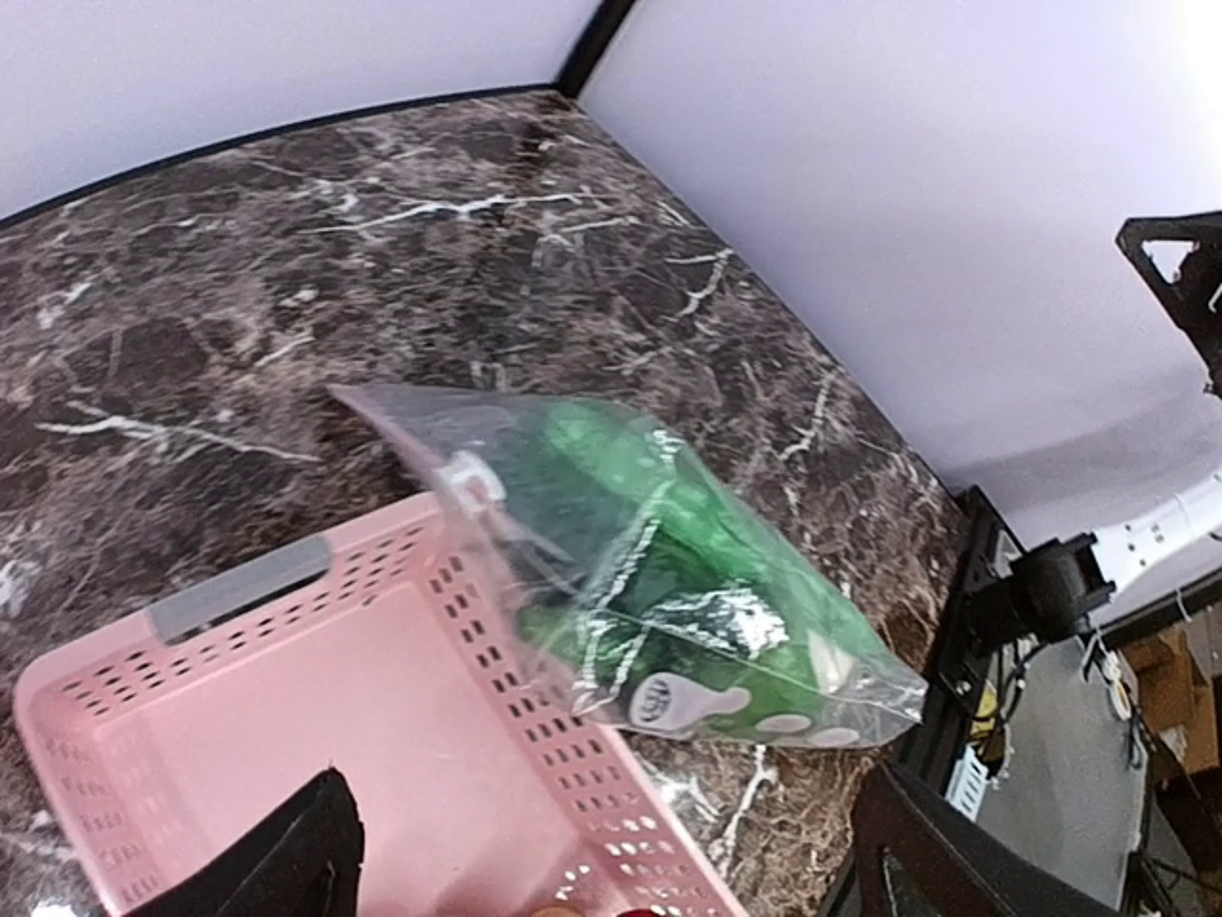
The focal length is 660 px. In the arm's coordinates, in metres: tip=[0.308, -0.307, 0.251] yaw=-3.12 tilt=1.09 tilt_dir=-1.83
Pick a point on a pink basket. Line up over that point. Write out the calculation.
Pink basket: at (350, 650)
Where the gripper would land: (372, 827)
Offset right in the image ≈ -0.020 m
Offset up in the image ≈ 0.086 m
Image right, in the arm's axes = (cos(yaw), sin(yaw)) = (cos(-3.12), sin(-3.12)) = (-1.000, -0.022)
Image up, in the arm's axes = (-sin(yaw), cos(yaw)) = (0.022, -1.000)
Move = offset right × image right + offset up × image up = -0.020 × (-1.000, -0.022) + 0.086 × (0.022, -1.000) = (0.022, -0.086) m
New position = tip + move = (0.308, -0.307) + (0.022, -0.086) = (0.330, -0.393) m
Length of the move = √(0.022² + (-0.086)²) = 0.089 m
Lined up before moving (within 0.02 m)? 0.089 ≥ 0.02, so no
